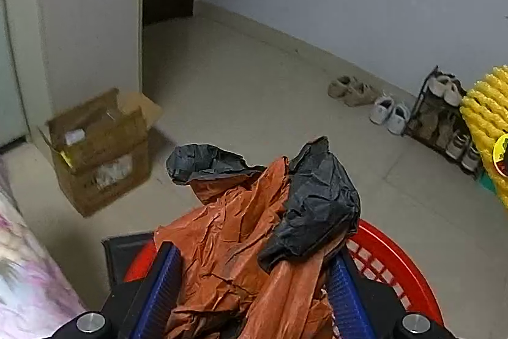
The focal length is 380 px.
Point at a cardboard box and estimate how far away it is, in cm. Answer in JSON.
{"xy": [98, 141], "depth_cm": 94.2}
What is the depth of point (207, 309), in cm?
9.1
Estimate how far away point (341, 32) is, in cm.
180.4
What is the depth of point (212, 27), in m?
2.168
